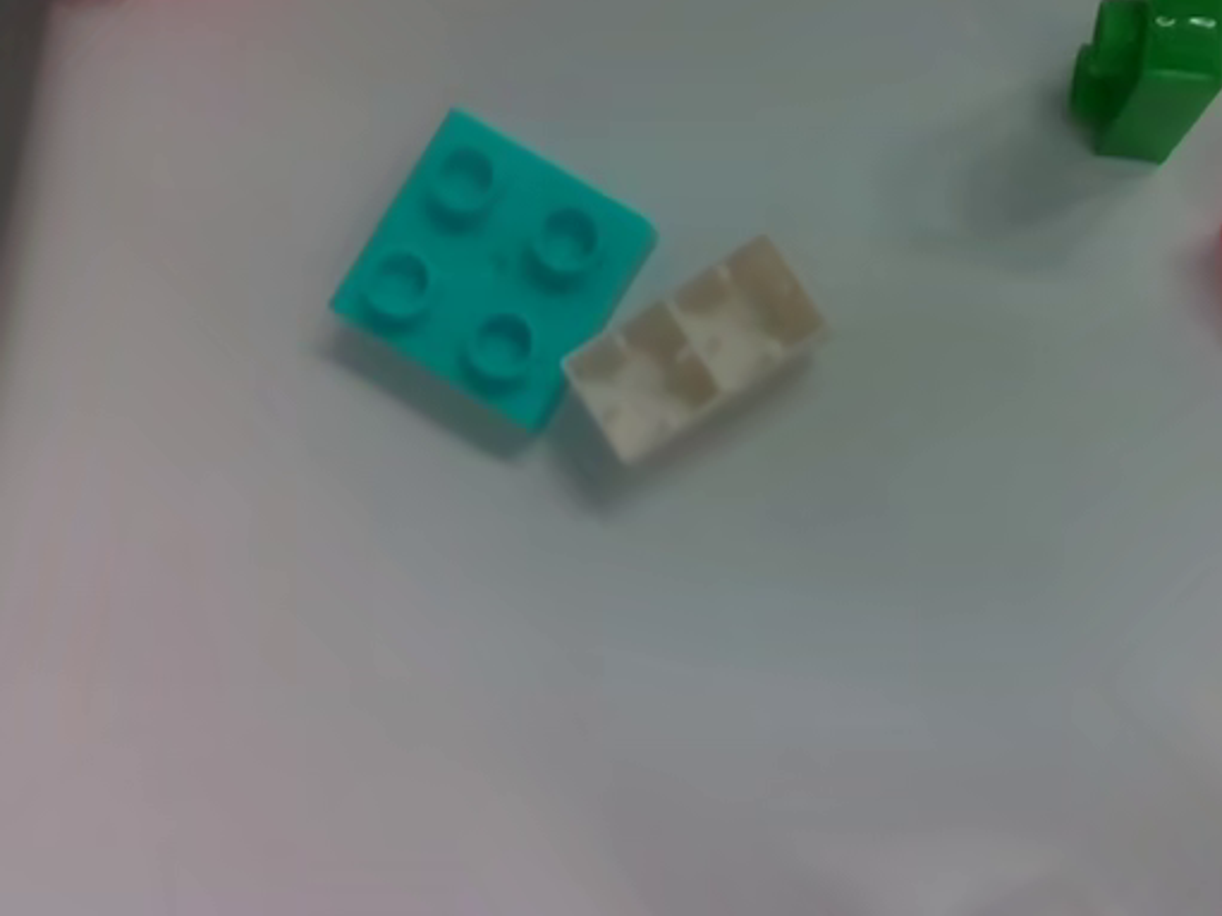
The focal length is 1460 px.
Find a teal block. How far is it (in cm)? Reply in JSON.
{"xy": [489, 278], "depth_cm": 18.7}
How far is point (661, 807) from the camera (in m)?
0.19
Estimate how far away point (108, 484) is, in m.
0.19
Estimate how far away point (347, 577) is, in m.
0.19
